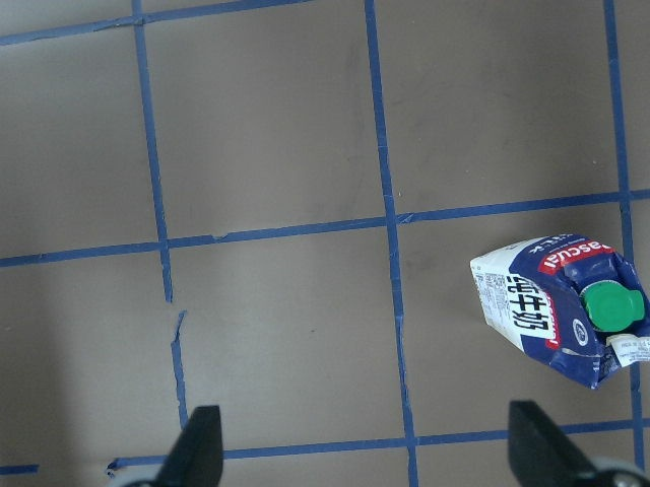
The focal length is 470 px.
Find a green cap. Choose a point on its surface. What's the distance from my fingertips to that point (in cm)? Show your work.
Where the fingertips would meet: at (362, 414), depth ≈ 16.0 cm
Green cap: at (612, 304), depth ≈ 29.5 cm
Ahead = object depth - fingertip depth = 29.5 - 16.0 = 13.5 cm
Right of the fingertips ≈ 16.8 cm
Down from the fingertips ≈ -2.0 cm
Total distance = √(ahead² + right² + down²) = √(13.5² + 16.8² + (-2.0)²) = 21.6 cm
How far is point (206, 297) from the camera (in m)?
0.502
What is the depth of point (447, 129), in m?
0.476
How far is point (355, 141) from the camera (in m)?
0.482
